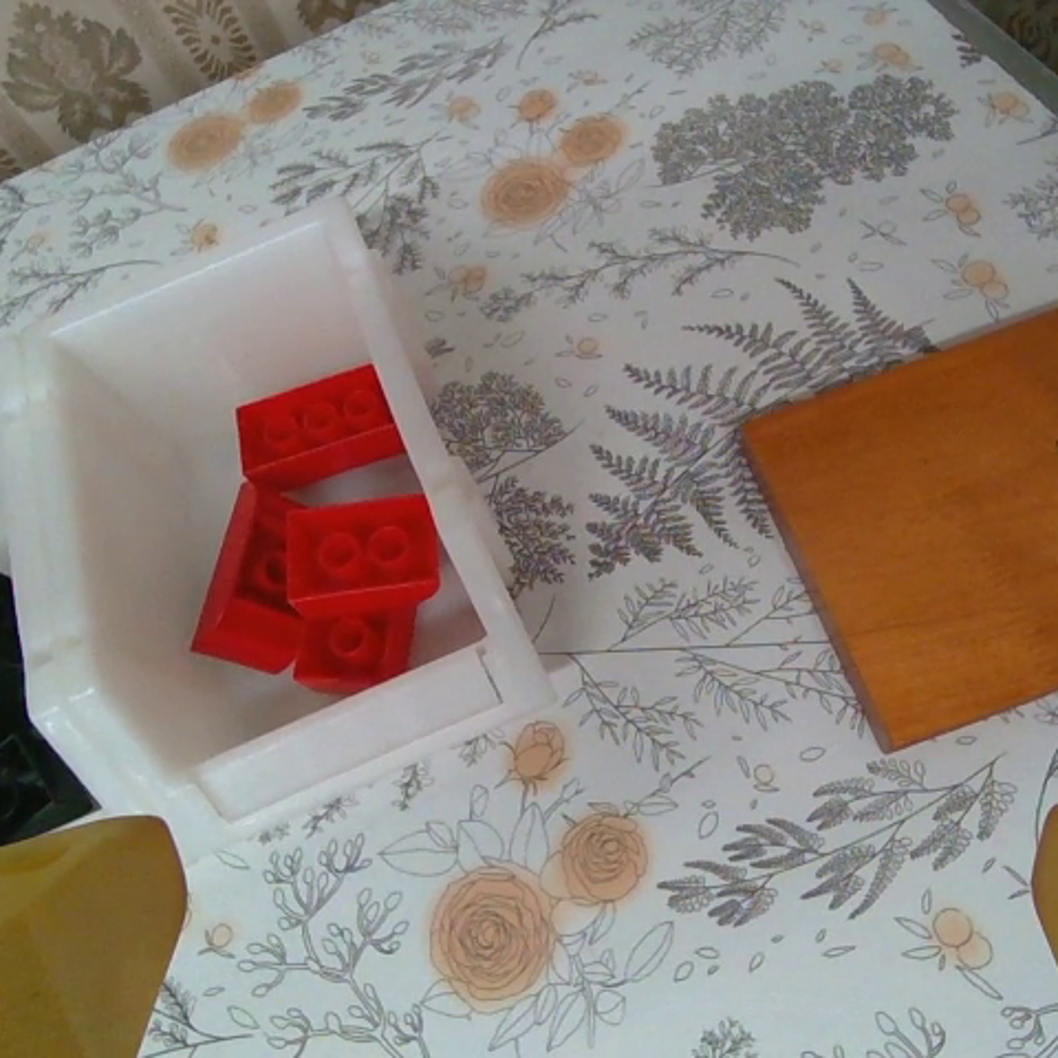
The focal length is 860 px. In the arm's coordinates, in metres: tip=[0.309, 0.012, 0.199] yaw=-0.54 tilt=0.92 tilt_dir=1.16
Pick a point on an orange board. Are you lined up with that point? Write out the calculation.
Orange board: pixel (1032, 474)
Spot straight below the gripper: (713, 920)
Gap right in the image ≈ 0.115 m
Gap up in the image ≈ 0.129 m
Image right, in the arm's axes = (cos(yaw), sin(yaw)) = (cos(-0.54), sin(-0.54)) = (0.858, -0.514)
Image up, in the arm's axes = (-sin(yaw), cos(yaw)) = (0.514, 0.858)
Move = gap right * image right + gap up * image up = 0.115 * (0.858, -0.514) + 0.129 * (0.514, 0.858) = (0.165, 0.052) m
New position = tip + move = (0.309, 0.012) + (0.165, 0.052) = (0.474, 0.064) m
Distance to move = sqrt(0.165^2 + 0.052^2) = 0.173 m
Lined up (within 0.02 m)? 0.173 >= 0.02, so no
